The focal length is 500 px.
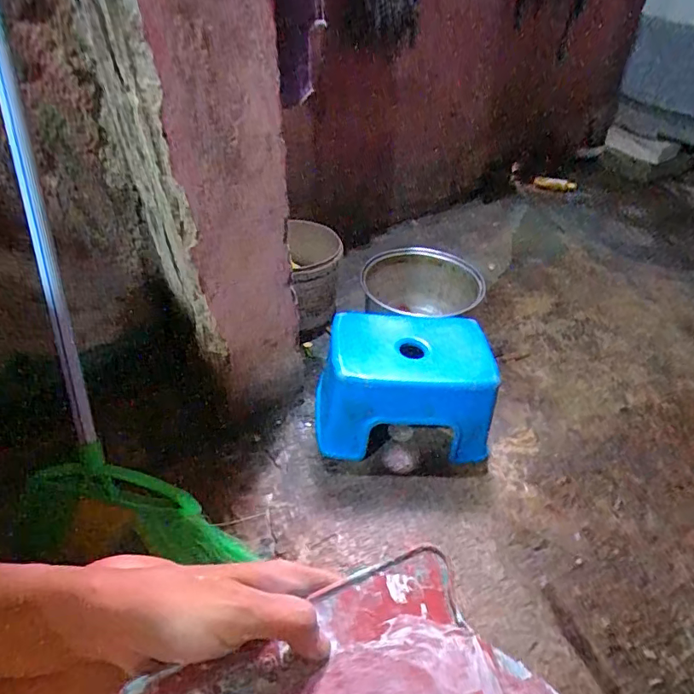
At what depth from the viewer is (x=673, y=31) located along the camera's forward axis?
4.646 feet

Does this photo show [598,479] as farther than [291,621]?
Yes

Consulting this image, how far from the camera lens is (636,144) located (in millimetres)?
1673

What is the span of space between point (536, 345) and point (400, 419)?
46.7 cm

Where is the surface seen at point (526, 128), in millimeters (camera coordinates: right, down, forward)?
(529, -644, 1471)

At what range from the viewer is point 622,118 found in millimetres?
1647

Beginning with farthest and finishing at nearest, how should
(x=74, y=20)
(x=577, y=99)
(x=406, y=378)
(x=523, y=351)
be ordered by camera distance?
(x=577, y=99) > (x=523, y=351) > (x=406, y=378) > (x=74, y=20)

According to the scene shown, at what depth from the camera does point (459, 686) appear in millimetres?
247

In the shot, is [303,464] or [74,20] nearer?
[74,20]

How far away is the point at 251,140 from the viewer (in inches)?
22.30

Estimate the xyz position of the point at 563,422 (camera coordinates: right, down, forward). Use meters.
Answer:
(0.401, 0.139, 0.923)

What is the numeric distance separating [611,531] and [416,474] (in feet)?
0.993

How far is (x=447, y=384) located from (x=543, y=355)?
1.371 ft

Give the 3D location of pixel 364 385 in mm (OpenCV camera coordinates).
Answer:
(26, 57, 733)

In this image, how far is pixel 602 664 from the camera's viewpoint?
61.9cm

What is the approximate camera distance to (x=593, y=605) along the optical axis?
2.203 ft

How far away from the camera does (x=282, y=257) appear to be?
0.699 metres

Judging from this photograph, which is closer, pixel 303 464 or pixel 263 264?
pixel 263 264

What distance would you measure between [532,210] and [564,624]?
4.153 ft

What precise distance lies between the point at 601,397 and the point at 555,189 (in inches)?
38.34

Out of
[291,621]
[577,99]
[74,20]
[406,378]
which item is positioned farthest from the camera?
[577,99]

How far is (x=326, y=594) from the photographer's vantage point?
0.267 metres

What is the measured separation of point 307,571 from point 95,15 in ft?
1.889
